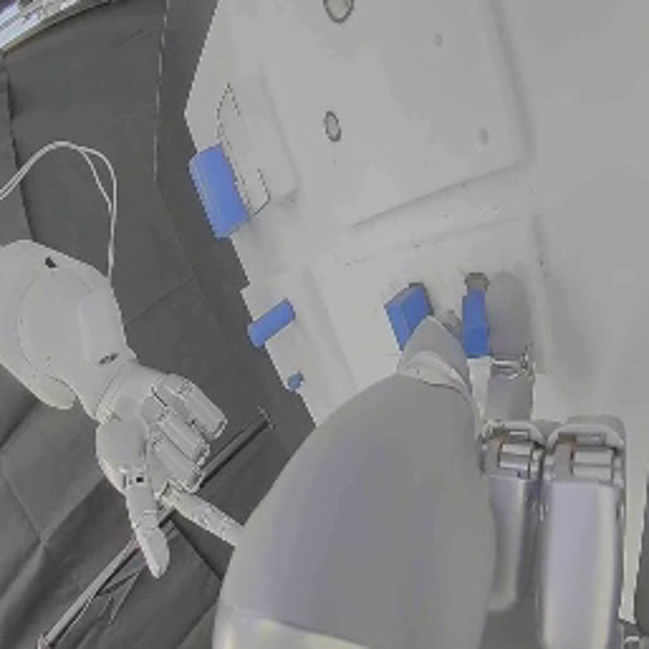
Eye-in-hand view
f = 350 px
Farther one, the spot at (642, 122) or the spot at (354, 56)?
The spot at (354, 56).
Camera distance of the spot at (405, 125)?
4.9 in.
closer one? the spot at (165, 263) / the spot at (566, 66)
The spot at (566, 66).
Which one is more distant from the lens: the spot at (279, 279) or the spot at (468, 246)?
The spot at (279, 279).
